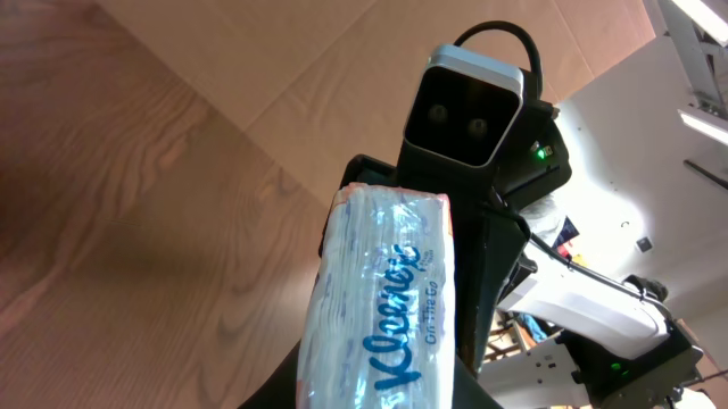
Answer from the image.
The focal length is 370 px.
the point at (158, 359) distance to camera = 0.422 m
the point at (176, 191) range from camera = 0.592 m
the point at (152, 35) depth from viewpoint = 0.740 m
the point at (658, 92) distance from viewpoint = 3.739 m
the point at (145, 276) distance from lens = 0.466 m
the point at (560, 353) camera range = 0.417 m
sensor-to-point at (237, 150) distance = 0.797 m
